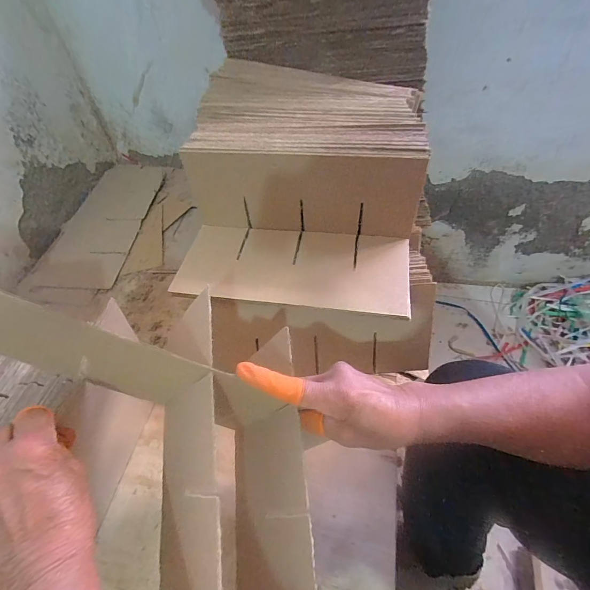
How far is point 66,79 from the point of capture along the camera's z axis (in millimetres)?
700

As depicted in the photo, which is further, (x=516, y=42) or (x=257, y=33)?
(x=516, y=42)

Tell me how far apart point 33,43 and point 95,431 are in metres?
0.735

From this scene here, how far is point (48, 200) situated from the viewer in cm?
69.7

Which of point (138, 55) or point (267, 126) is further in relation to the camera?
point (138, 55)

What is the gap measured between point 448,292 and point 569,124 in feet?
1.569

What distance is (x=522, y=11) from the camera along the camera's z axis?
53.9 cm

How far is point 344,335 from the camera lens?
461mm

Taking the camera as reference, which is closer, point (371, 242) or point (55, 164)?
point (371, 242)

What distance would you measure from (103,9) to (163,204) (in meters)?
0.370

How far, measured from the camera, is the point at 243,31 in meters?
0.512

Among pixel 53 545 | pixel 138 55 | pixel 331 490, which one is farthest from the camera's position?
pixel 138 55

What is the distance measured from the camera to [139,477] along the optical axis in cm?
41.3

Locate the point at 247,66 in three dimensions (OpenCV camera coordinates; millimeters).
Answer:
(-75, -360, 512)

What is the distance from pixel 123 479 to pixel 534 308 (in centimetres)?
104.7

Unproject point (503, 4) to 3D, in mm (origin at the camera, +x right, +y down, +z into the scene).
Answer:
(339, -473, 529)

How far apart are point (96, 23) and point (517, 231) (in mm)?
1071

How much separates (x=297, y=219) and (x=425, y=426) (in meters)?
0.318

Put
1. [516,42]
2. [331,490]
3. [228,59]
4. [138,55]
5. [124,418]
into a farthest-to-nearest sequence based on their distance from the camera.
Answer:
[138,55]
[516,42]
[228,59]
[124,418]
[331,490]

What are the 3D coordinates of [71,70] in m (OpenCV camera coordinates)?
(-0.483, -0.485, 0.703)

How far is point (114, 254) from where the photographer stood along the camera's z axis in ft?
2.182

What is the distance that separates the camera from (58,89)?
0.688 m

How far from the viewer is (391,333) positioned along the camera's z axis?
18.06 inches
